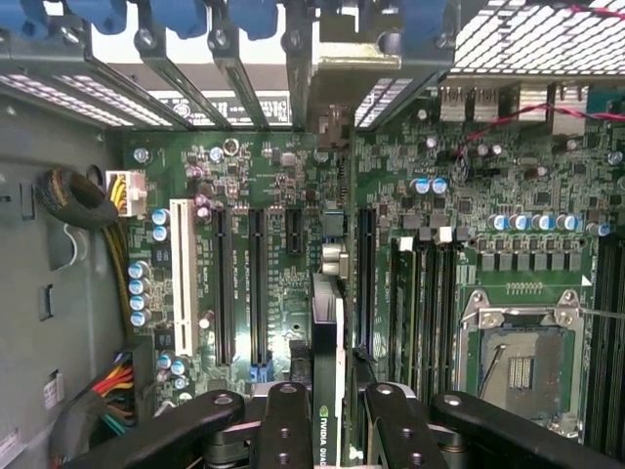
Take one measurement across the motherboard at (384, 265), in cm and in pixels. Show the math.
Physical size ≈ 27.4 cm
Opposite edges: (129, 248), (595, 280)
Apparent size = √((595 - 129)² + (280 - 248)²) = 467 px
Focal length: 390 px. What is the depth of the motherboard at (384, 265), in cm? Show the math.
Distance from the camera = focal length · physical size / apparent size = 390 · 27.4 / 467 = 22.9 cm
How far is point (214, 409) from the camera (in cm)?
9.3
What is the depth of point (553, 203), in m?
0.22
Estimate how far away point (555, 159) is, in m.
0.22
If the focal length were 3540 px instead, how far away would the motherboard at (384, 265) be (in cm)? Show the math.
Distance from the camera = focal length · physical size / apparent size = 3540 · 27.4 / 467 = 207.7 cm
